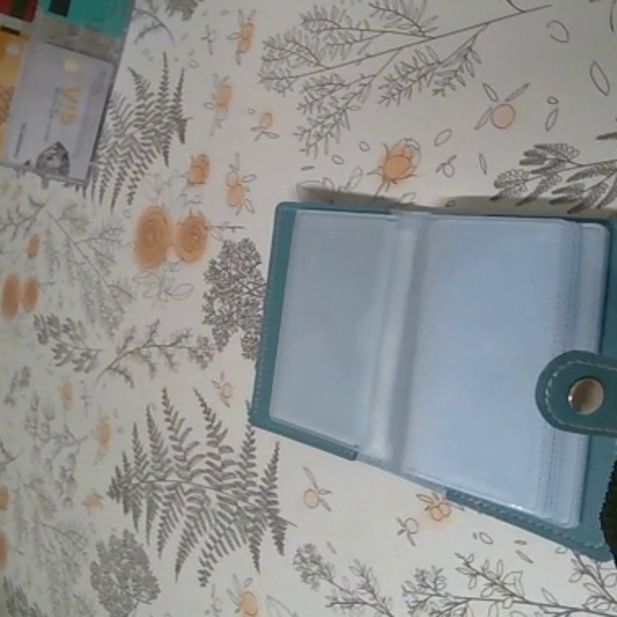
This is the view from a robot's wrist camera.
Given the gripper's current pointing direction, how far ahead of the fingertips is the teal-blue card holder located at 388,370 in centimetres? Answer in JSON. Answer: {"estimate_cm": 13.4}
In the left-right direction, how far is the teal-blue card holder located at 388,370 from the fingers in centimetres? Answer in JSON. Count right as positive. Answer: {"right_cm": 3.9}
